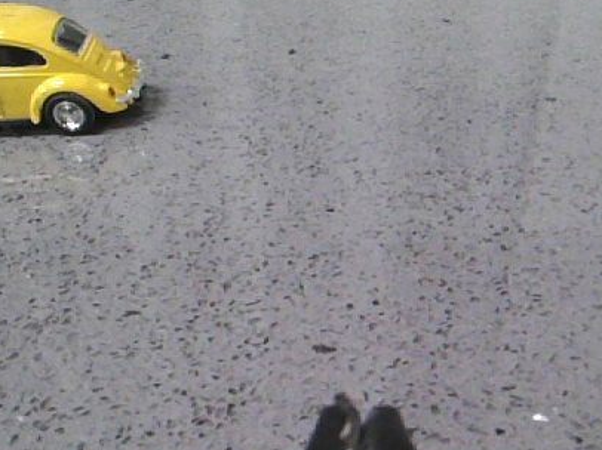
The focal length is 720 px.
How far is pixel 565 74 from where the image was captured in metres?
0.328

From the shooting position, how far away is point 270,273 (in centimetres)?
21.7

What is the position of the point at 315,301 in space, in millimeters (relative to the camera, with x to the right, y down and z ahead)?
(4, 22, 205)

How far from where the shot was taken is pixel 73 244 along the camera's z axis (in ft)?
0.763

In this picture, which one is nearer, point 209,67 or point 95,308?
point 95,308

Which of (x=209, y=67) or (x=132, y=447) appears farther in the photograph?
(x=209, y=67)

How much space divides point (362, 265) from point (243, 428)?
0.068m

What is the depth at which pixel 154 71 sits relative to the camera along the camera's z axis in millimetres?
342

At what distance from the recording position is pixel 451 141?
0.280m

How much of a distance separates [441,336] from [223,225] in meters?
0.084

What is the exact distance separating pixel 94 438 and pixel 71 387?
19 mm

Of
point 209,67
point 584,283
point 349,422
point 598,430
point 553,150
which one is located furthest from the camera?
point 209,67

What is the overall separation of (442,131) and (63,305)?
0.157 metres

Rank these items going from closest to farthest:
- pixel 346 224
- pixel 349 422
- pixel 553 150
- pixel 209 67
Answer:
pixel 349 422 → pixel 346 224 → pixel 553 150 → pixel 209 67

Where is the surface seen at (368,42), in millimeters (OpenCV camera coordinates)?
(34, -91, 365)

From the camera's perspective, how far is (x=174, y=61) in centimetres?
35.1

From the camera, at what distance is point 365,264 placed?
21.9 centimetres

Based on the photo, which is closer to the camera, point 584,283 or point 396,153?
point 584,283

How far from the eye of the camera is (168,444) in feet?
0.546

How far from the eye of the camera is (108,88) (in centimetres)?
28.9

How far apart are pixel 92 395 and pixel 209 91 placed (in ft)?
0.576

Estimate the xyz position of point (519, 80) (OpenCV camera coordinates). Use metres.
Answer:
(0.099, -0.065, 0.325)

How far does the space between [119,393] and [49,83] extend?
0.485 feet
